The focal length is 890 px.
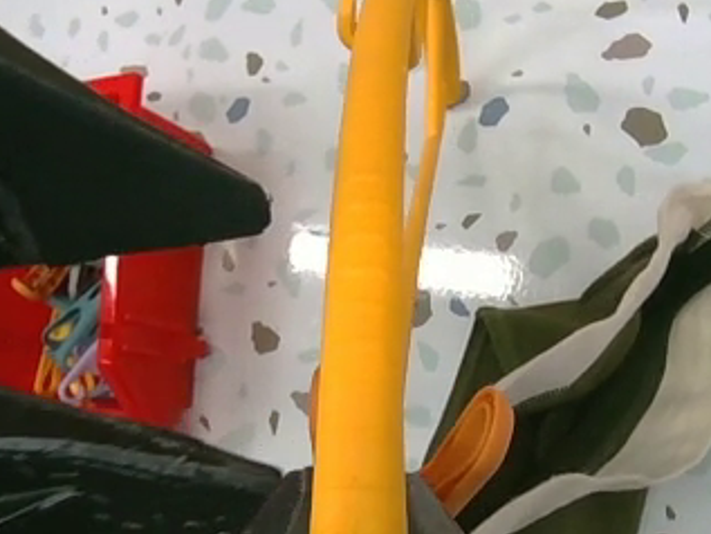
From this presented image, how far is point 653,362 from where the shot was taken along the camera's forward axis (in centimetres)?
36.2

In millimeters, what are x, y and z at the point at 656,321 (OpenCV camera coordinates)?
(125, 23, 365)

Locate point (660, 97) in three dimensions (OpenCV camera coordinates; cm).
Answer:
(13.5, -7.4, 40.2)

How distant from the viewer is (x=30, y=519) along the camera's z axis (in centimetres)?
13.8

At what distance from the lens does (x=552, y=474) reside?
1.185ft

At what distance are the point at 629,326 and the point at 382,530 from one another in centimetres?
28.8

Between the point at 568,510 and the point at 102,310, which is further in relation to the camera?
the point at 102,310

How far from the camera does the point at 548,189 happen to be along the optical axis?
415 millimetres

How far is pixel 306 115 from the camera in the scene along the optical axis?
481 millimetres

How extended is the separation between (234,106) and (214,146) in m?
0.025

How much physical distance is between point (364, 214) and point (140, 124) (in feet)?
0.313

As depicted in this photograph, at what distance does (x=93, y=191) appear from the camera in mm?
210

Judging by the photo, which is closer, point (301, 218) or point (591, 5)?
point (591, 5)

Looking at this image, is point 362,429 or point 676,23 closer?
point 362,429

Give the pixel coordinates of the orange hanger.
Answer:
(371, 171)

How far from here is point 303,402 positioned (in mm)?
446

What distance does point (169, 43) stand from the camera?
53.2cm

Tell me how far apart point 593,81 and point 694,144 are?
0.182ft
